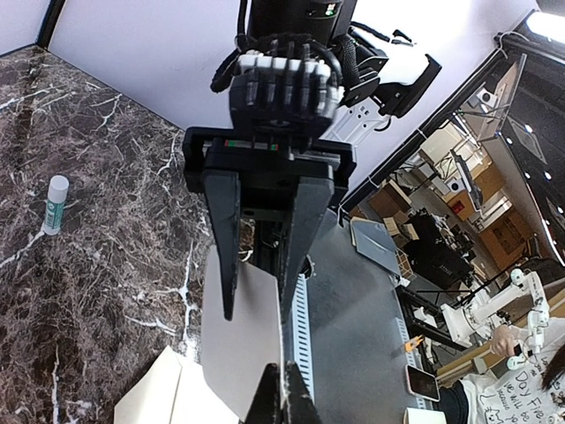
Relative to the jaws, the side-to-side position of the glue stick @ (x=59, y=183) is 25 centimeters to the left.
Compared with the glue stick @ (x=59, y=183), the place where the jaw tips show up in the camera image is lower.
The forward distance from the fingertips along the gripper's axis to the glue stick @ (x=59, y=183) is 21 centimeters.
